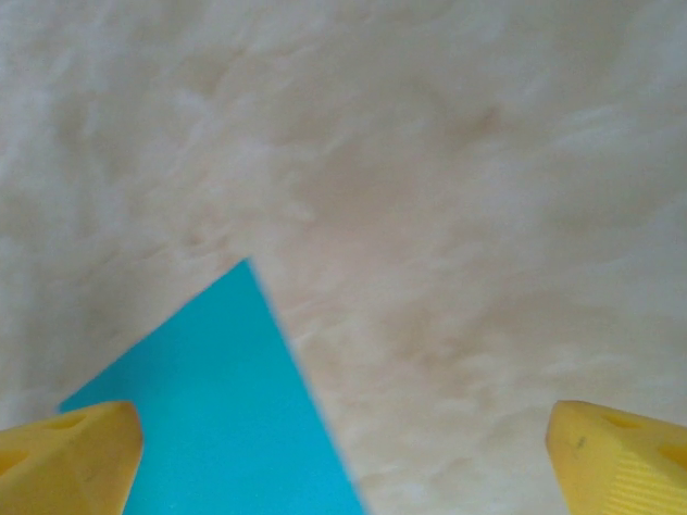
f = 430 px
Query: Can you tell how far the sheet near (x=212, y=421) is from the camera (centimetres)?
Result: 21.7cm.
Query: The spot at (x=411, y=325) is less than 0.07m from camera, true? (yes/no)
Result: No.
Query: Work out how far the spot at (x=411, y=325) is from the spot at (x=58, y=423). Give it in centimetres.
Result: 12.0cm.
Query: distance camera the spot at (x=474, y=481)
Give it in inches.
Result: 6.1in.
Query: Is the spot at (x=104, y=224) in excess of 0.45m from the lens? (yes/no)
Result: No.
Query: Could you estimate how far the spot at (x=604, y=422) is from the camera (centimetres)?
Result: 7.8cm.
